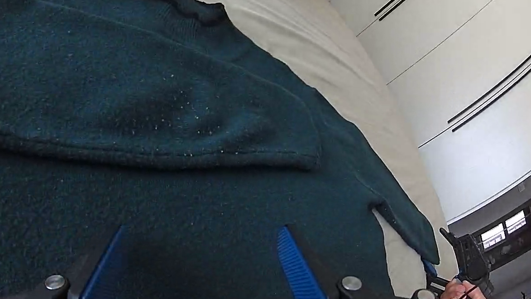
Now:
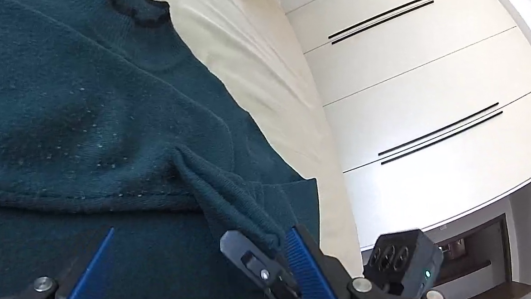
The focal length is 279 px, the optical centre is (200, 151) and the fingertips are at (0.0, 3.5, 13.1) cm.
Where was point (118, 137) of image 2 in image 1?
[210, 110]
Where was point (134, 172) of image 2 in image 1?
[229, 136]
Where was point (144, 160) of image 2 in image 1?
[236, 127]
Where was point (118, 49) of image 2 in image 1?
[192, 45]
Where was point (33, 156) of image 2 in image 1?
[143, 126]
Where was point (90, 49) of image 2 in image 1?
[171, 46]
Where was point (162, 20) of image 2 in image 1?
[221, 19]
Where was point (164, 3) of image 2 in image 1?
[219, 4]
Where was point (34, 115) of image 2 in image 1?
[138, 96]
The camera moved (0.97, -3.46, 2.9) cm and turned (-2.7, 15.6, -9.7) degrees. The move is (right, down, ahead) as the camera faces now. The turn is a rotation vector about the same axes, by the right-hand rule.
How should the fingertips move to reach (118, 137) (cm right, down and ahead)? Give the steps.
Match in image 1: (210, 110)
Lens distortion: small
With the camera's turn undone = (210, 110) rotated by (2.7, -15.6, 9.7) degrees = (141, 91)
Shift in y = 91 − 137 = -46 px
Pixels from centre = 91 − 151 = -60 px
Depth = (focal length × move down − pixels from centre × move ahead) ÷ shift = (279 × (-3.46) − (-60) × 2.9) ÷ (-46) = (-965.34 − (-174)) ÷ (-46) = -791.34 ÷ (-46) = 17.2 cm
Right of the camera = (x − centre x) × depth ÷ focal length = (118 − 200) × 17.2 ÷ 279 = -5.1 cm
Down from the camera = (y − centre y) × depth ÷ focal length = (137 − 151) × 17.2 ÷ 279 = -0.9 cm
Offset = (right, down, depth) − fingertips = (-5.1, -0.9, 17.2) − (0.0, 3.5, 13.1) = (-5.1, -4.4, 4.1) cm
Would the fingertips close on that exact spot? no
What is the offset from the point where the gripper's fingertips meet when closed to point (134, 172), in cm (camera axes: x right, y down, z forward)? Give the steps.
Match in image 1: (229, 136)
Lens distortion: small
With the camera's turn undone = (229, 136) rotated by (2.7, -15.6, 9.7) degrees = (156, 121)
Shift in y = 121 − 172 = -51 px
Pixels from centre = 121 − 151 = -30 px
Depth = (focal length × move down − pixels from centre × move ahead) ÷ shift = (279 × (-3.46) − (-30) × 2.9) ÷ (-51) = (-965.34 − (-87)) ÷ (-51) = -878.34 ÷ (-51) = 17.2 cm
Right of the camera = (x − centre x) × depth ÷ focal length = (134 − 200) × 17.2 ÷ 279 = -4.1 cm
Down from the camera = (y − centre y) × depth ÷ focal length = (172 − 151) × 17.2 ÷ 279 = 1.3 cm
Offset = (right, down, depth) − fingertips = (-4.1, 1.3, 17.2) − (0.0, 3.5, 13.1) = (-4.1, -2.2, 4.1) cm
Would the fingertips close on that exact spot? no
